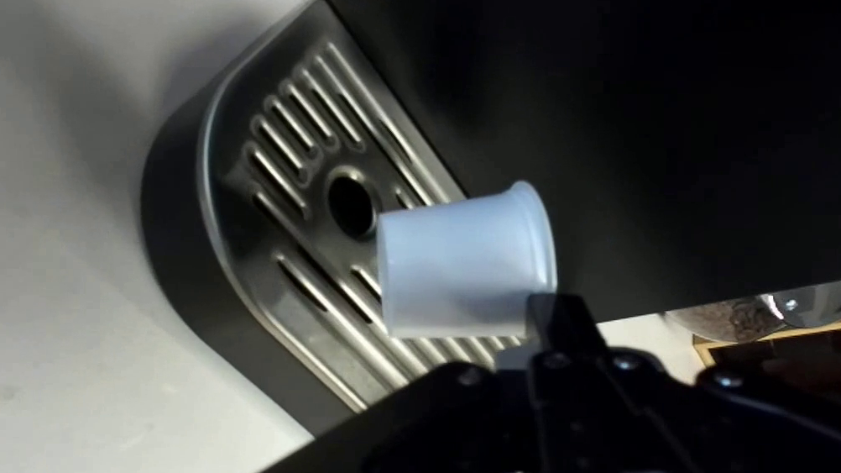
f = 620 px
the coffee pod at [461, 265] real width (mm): 50
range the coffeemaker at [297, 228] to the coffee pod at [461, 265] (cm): 6.1
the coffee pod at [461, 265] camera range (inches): 6.7
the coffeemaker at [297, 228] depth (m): 0.201
